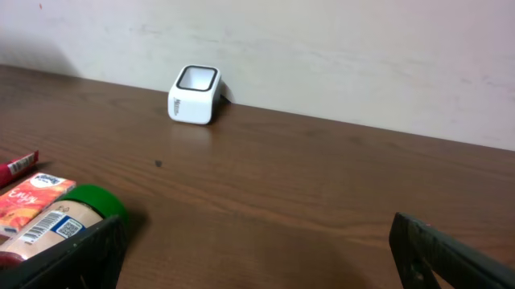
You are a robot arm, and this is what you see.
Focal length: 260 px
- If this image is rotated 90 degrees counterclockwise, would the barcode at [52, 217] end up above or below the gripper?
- Below.
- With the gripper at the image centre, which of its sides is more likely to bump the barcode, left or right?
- Left.
